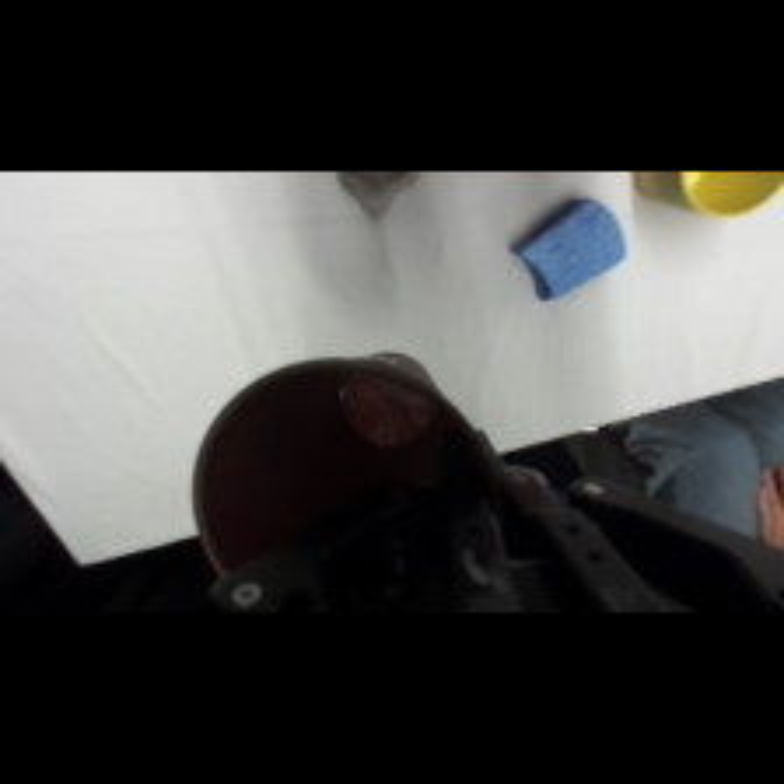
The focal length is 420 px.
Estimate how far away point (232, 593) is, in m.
0.082
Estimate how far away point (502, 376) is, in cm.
43.3
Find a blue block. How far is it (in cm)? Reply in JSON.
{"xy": [582, 239], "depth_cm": 34.7}
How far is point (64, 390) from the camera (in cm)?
43.7
